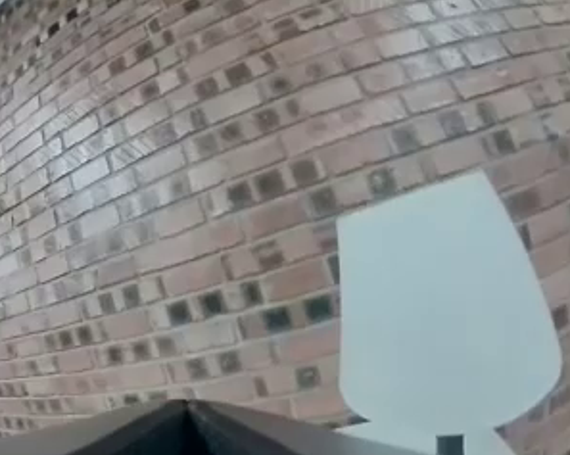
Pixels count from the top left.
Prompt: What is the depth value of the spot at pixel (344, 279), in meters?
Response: 0.279 m

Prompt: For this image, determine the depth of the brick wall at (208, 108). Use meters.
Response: 0.540 m

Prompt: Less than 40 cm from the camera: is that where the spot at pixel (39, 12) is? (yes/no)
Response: No

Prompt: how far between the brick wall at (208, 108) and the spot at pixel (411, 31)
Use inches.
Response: 17.2 in

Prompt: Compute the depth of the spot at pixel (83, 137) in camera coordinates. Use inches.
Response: 21.4 in

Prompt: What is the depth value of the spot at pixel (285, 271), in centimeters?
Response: 51.4 cm

